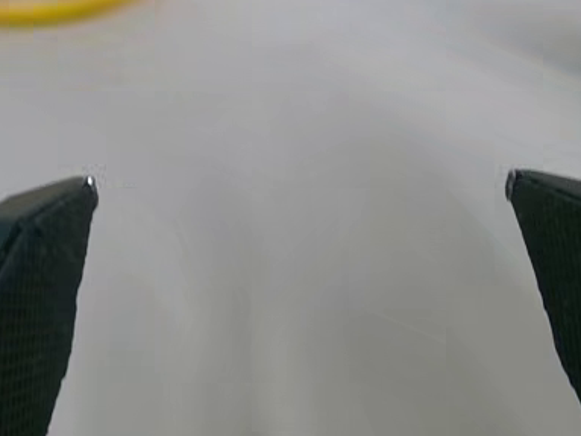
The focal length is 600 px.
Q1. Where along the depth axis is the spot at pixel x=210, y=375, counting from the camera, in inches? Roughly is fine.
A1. ~7 inches.

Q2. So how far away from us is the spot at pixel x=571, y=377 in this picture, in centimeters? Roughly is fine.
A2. ~9 centimeters.

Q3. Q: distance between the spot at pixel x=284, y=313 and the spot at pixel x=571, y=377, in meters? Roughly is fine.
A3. ~0.11 meters.

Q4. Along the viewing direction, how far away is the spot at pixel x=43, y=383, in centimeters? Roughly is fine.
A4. ~8 centimeters.

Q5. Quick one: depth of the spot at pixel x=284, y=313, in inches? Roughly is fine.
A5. ~8 inches.

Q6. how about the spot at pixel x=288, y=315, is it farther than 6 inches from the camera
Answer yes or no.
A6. Yes.

